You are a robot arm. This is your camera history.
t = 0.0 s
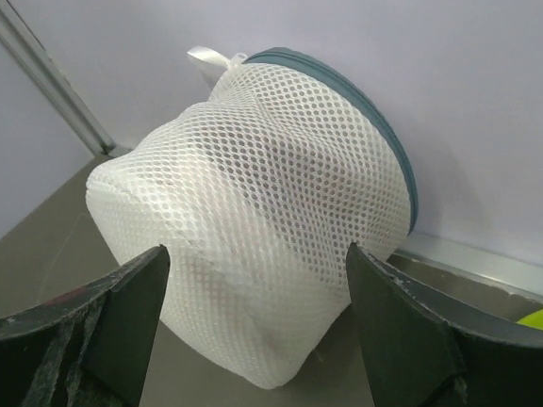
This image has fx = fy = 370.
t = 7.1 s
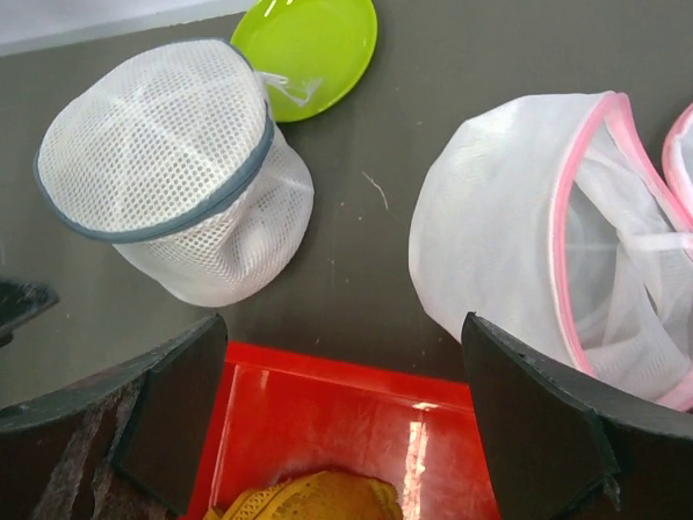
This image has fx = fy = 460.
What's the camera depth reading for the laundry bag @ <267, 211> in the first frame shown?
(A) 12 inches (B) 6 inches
B
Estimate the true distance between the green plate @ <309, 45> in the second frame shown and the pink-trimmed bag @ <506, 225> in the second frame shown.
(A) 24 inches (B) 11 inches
B
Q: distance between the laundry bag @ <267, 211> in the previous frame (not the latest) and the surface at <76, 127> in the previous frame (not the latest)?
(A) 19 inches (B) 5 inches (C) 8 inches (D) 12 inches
A
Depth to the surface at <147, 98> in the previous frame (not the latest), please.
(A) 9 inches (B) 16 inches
B
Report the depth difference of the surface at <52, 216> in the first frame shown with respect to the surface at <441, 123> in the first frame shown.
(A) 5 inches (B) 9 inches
B
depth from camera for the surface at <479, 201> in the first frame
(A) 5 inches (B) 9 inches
B
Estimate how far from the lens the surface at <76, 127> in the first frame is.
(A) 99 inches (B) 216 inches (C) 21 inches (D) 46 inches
C
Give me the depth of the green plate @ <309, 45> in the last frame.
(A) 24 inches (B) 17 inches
B
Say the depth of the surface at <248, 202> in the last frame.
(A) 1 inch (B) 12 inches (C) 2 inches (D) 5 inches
B
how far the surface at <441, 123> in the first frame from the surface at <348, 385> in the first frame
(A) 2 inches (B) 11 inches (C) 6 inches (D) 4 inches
C
